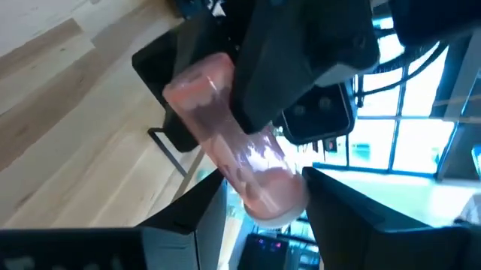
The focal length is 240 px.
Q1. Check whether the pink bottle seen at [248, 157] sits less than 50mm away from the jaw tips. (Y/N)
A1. Y.

